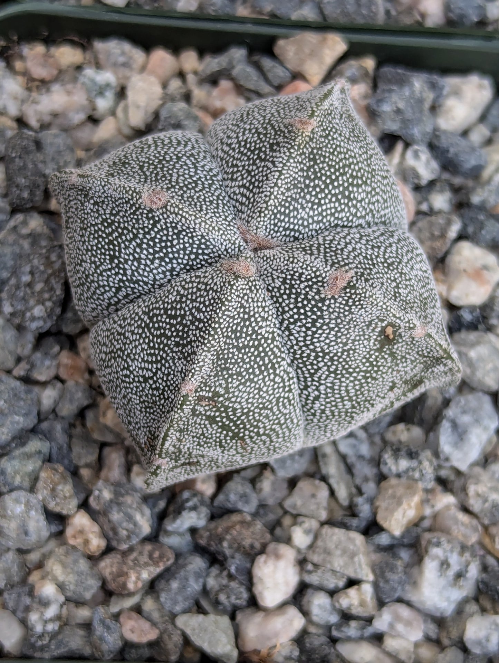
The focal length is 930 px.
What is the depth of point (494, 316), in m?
0.133
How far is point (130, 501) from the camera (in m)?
0.118
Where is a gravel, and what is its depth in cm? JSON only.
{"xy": [182, 583], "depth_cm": 11.6}
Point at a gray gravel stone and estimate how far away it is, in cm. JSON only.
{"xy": [466, 429], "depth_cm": 12.5}
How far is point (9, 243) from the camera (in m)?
0.128
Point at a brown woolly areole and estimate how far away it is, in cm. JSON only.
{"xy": [256, 240], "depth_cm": 10.3}
